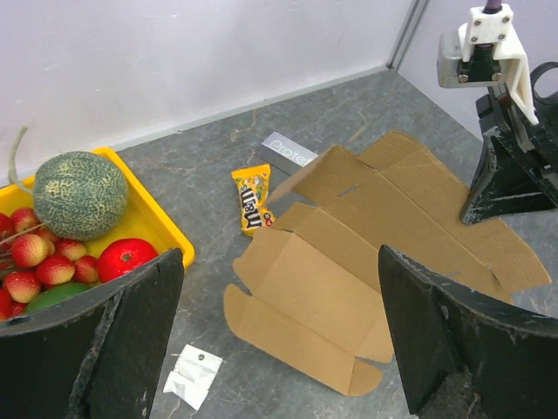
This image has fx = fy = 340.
Prompt: As a shutter curtain closes across the frame starting from the left, which is hidden last, the small white packet at (x=190, y=379) or the netted melon?
Response: The small white packet

Prompt: Is the netted melon's pixel column index in the image higher than the yellow candy pack's?
Response: No

